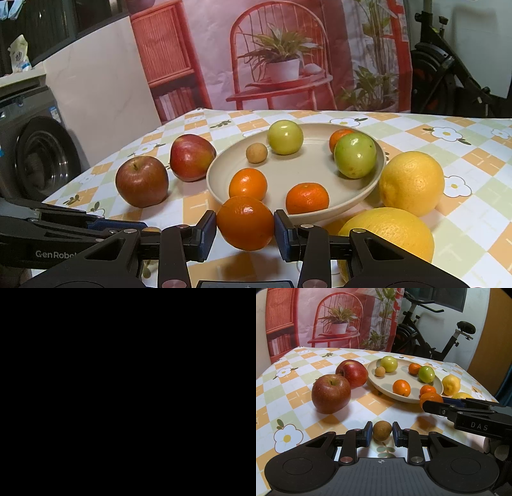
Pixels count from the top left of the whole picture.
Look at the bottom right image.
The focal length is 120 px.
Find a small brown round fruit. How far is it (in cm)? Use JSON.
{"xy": [382, 429], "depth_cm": 14.7}
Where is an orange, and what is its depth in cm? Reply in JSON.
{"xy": [430, 397], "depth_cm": 18.0}
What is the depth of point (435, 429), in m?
0.201
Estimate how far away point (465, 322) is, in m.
0.718
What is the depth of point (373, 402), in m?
0.232
